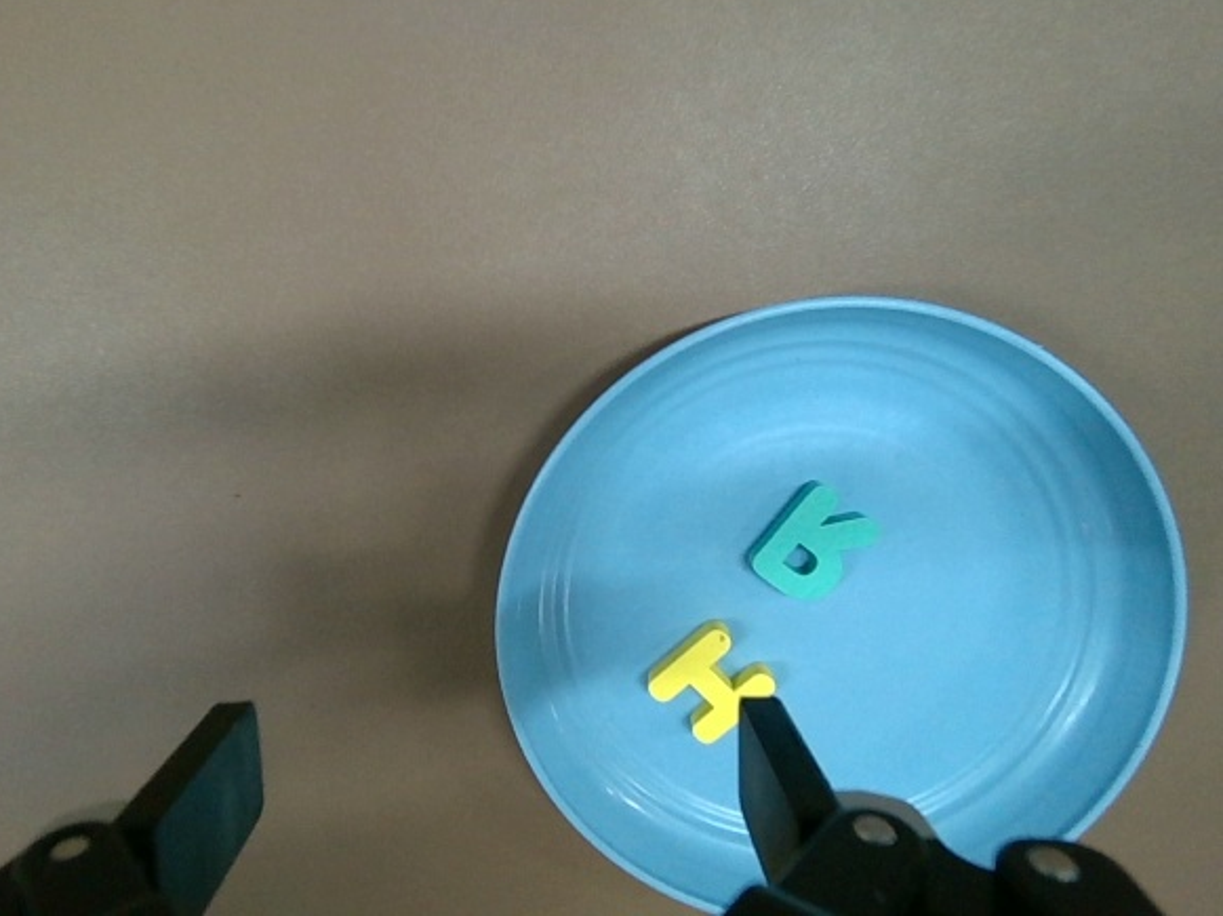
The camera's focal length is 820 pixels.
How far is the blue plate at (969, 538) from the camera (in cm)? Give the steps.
Actual span ≈ 19.3 cm
Edge pixels: (496, 652), (1178, 532)
Apparent span = √((1178 - 496)² + (652 - 532)²) = 692 px
Distance = focal length · actual span / apparent span = 820 · 19.3 / 692 = 22.9 cm
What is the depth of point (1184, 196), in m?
0.231
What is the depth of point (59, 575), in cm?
27.1
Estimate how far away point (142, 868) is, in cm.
10.7
